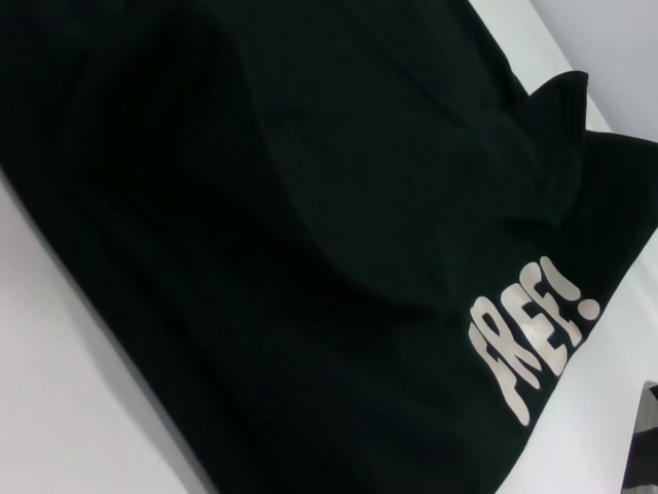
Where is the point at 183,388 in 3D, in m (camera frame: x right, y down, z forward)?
(-0.039, 0.039, 0.178)

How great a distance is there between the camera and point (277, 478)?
0.185 meters

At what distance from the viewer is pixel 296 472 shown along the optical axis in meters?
0.187

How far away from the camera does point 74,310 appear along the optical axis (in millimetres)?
168

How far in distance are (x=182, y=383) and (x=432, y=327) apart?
0.119m

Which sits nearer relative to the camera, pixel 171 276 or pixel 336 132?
pixel 171 276

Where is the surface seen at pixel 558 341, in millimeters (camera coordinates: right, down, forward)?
(138, 52, 367)

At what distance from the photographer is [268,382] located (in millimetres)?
189

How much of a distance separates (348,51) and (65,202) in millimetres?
210

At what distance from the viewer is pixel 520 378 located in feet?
1.019

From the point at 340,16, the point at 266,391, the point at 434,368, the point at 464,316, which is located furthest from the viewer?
the point at 340,16

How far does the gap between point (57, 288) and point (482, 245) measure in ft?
0.828

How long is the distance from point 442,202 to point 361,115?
0.063 metres

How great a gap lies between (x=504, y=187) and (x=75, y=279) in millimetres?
299

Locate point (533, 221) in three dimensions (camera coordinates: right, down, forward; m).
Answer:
(0.141, -0.020, 0.420)

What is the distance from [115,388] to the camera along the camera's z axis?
0.543ft

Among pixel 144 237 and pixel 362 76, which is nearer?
pixel 144 237

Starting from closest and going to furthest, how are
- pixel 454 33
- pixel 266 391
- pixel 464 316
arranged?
pixel 266 391, pixel 464 316, pixel 454 33

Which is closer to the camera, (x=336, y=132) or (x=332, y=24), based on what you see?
(x=336, y=132)

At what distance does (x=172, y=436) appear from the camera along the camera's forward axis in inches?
6.70

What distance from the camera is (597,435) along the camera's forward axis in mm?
359

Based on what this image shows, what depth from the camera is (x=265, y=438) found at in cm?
18.6

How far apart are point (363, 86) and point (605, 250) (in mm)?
216
